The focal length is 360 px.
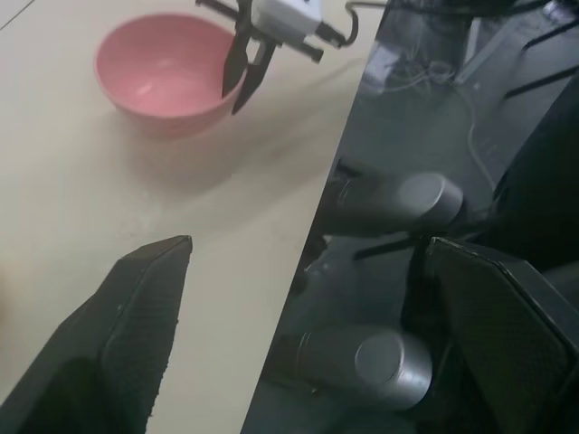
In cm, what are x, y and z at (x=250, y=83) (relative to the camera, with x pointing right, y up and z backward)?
(-3.9, 13.3, -35.0)

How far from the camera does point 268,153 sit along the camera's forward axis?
414mm

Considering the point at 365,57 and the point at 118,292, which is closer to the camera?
the point at 118,292

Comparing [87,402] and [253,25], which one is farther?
[253,25]

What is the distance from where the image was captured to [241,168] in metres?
0.398

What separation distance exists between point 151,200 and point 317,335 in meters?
0.334

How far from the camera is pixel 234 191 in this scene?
0.387 meters

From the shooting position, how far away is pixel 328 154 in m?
0.437

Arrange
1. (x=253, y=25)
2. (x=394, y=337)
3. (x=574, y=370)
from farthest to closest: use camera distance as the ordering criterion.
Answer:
(x=394, y=337) > (x=253, y=25) > (x=574, y=370)

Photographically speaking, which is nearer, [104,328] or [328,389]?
[104,328]

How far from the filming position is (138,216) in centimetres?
35.7

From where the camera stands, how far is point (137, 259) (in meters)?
0.076

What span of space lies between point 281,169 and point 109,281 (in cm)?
34.9

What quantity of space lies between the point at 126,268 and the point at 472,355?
0.076 metres

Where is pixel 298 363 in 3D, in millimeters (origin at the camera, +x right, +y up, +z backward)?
(15, -226, -553)

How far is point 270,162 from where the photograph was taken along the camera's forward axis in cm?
41.0

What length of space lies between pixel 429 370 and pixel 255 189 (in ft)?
0.940

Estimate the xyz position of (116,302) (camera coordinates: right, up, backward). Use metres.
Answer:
(-0.031, -0.015, -0.063)

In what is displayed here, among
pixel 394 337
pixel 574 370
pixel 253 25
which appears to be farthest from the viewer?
pixel 394 337

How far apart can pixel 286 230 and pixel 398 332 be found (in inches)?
7.69

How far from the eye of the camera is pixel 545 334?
0.061 m

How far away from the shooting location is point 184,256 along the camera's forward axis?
9.5cm
